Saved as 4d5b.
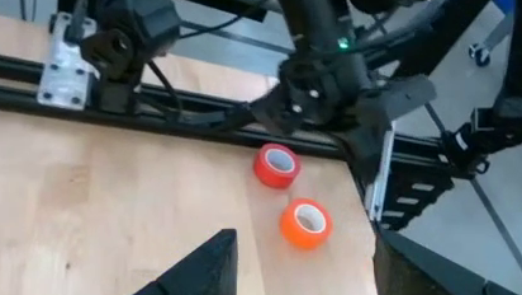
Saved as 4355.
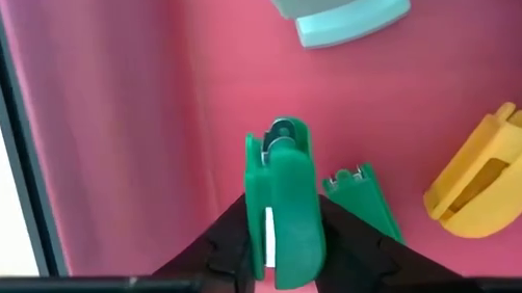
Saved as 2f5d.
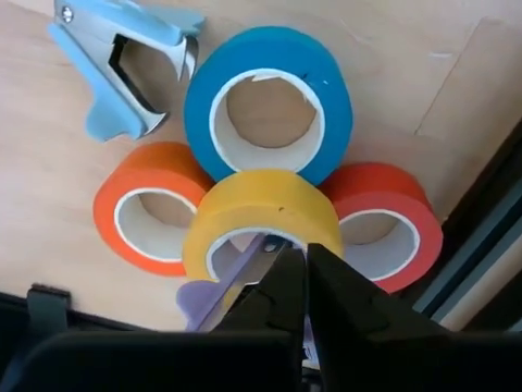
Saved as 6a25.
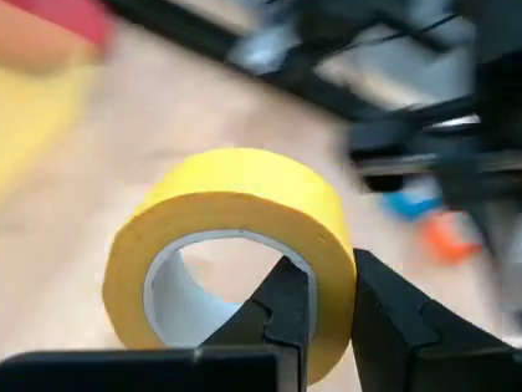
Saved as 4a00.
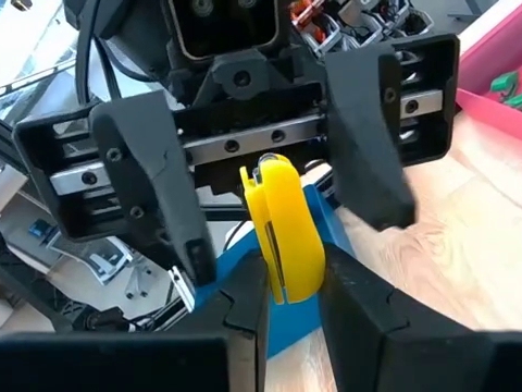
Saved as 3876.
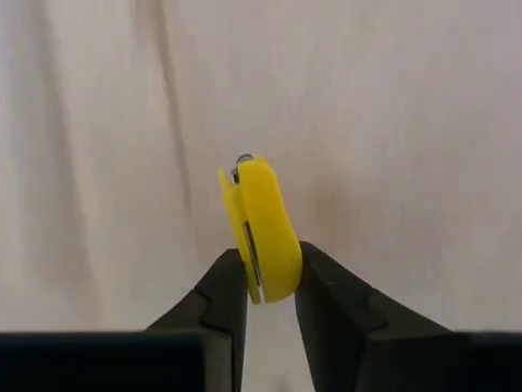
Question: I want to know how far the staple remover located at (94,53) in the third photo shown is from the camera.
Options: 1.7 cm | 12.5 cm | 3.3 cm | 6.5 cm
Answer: 12.5 cm

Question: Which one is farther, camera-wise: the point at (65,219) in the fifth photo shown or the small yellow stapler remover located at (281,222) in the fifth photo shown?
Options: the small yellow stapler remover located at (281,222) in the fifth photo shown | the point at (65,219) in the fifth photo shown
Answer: the point at (65,219) in the fifth photo shown

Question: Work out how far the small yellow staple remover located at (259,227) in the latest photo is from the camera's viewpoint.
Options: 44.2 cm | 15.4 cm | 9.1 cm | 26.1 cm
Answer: 9.1 cm

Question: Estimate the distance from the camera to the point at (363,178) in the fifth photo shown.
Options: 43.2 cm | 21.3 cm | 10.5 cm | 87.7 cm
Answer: 10.5 cm

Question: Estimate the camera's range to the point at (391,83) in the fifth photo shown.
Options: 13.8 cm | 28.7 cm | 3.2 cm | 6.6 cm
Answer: 13.8 cm

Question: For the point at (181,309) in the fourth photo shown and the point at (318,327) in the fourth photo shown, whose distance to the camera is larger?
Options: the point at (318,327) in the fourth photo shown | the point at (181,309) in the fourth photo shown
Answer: the point at (181,309) in the fourth photo shown

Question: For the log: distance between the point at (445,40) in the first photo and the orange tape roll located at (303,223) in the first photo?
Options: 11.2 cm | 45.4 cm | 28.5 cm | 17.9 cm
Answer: 28.5 cm

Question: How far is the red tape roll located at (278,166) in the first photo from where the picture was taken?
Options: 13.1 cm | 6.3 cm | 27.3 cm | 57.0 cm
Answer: 57.0 cm

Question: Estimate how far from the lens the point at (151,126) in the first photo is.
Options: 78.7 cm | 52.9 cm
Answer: 52.9 cm

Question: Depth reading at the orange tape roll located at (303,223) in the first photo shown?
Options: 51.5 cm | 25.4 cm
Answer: 51.5 cm

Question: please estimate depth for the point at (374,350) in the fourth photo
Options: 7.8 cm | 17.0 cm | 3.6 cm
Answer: 7.8 cm

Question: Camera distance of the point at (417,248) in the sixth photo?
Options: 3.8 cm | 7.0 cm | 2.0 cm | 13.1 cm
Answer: 13.1 cm

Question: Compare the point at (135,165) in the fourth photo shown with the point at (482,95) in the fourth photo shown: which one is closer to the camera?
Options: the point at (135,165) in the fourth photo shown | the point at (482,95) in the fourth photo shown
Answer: the point at (482,95) in the fourth photo shown

